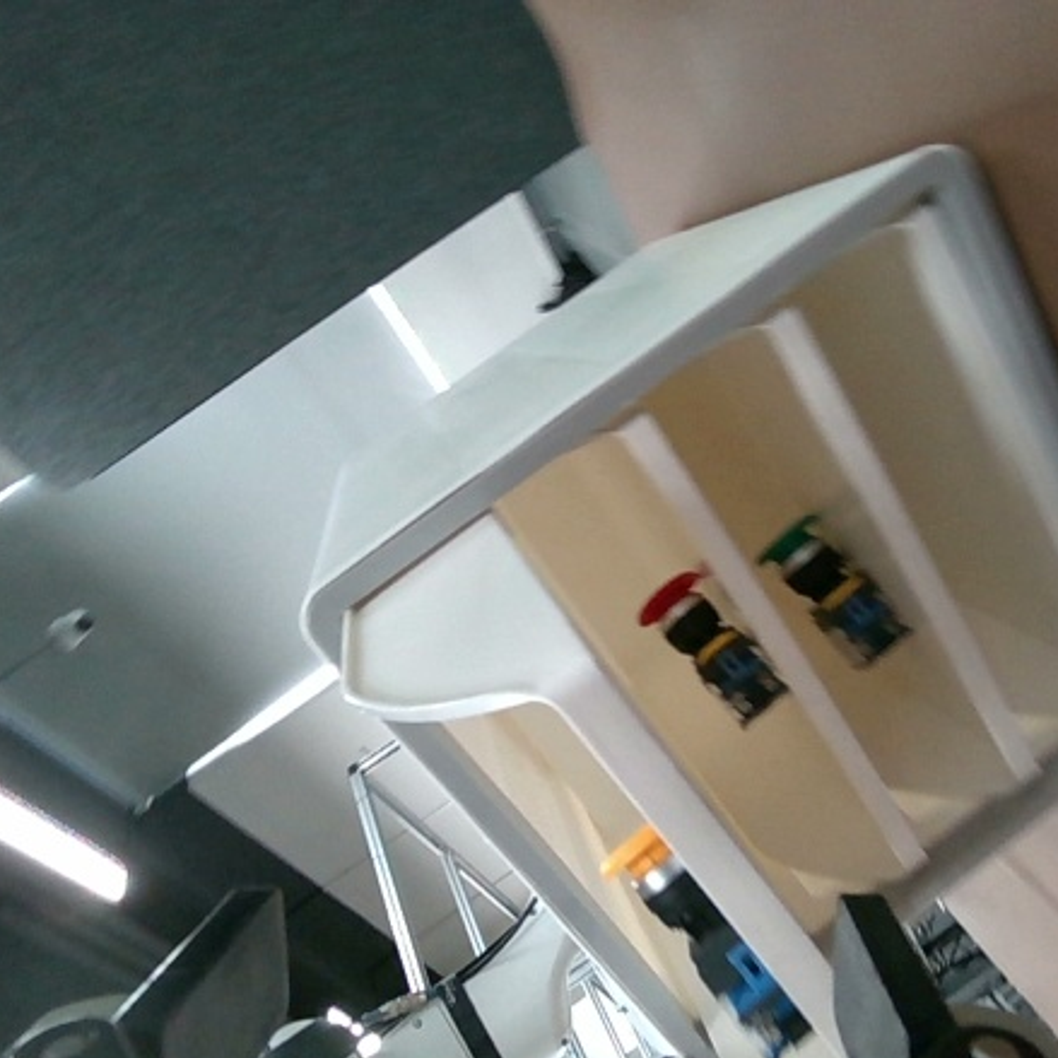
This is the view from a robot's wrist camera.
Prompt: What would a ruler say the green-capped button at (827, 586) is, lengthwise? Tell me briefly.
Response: Roughly 3.1 inches.

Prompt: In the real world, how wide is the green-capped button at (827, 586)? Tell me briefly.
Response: Somewhere near 1.2 inches.

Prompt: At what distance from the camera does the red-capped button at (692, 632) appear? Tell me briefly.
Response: Approximately 17.9 inches.

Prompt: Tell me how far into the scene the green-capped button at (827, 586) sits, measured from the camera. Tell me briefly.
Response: It's about 18.2 inches away.

